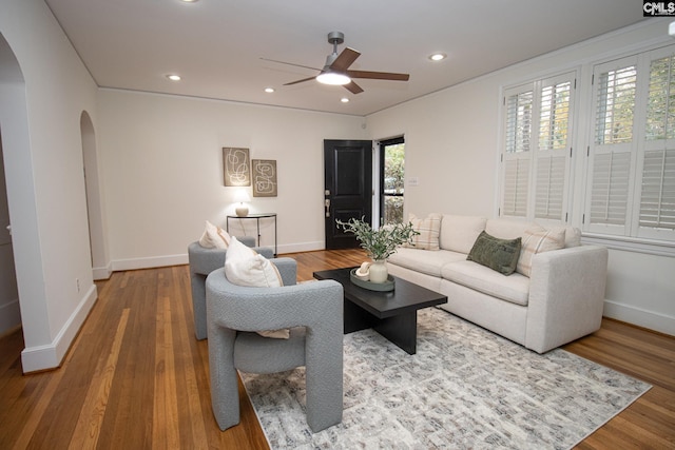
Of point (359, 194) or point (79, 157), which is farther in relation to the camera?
point (359, 194)

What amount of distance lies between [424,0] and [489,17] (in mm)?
672

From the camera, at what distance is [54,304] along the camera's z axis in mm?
2408

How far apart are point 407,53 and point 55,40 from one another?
3250 mm

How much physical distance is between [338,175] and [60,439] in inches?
210

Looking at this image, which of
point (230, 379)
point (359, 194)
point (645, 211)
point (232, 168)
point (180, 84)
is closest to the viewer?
point (230, 379)

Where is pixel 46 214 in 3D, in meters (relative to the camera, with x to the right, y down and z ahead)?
(-2.10, -0.08, 2.36)

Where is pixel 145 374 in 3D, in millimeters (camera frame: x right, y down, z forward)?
(-1330, 1035, 2256)

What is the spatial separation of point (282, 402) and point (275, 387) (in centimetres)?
16

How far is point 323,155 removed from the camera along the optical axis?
6.36 meters

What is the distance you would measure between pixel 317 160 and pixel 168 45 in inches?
132

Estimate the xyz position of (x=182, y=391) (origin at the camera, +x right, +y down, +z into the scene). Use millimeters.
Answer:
(-978, 1054, 2066)

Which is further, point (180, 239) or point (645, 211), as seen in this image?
point (180, 239)

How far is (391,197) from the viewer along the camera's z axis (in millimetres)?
6625

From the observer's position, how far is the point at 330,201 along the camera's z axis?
21.0ft

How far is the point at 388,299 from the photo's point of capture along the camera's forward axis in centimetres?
245

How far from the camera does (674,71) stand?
2711mm

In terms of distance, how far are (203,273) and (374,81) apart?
3.40 meters

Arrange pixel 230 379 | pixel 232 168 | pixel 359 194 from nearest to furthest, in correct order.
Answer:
pixel 230 379 < pixel 232 168 < pixel 359 194

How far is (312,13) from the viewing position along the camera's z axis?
2701mm

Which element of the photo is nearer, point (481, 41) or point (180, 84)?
point (481, 41)

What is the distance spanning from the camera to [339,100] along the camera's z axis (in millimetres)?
5453

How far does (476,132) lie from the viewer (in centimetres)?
437
